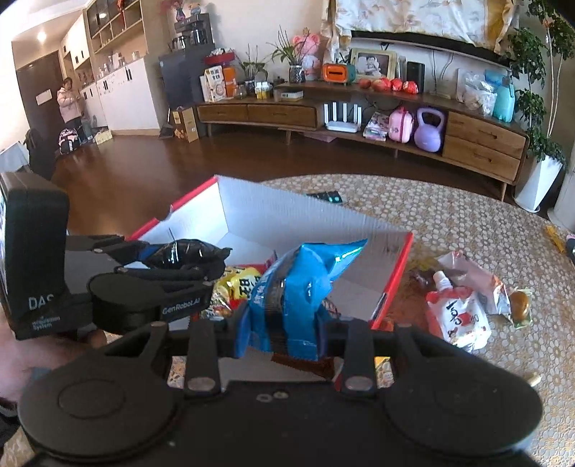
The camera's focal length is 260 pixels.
What's the range from the camera to point (x=318, y=68) (meters)? A rough figure will do. Number only.
1.6
How far is point (x=306, y=72) from me, looking through this camera (meters)? A rough figure will do. Number only.
1.6
I'd like to know how much farther point (x=86, y=169) is than point (x=375, y=111) from where the camera is. Measure in meters. A rough figure will do. Number only.
0.8
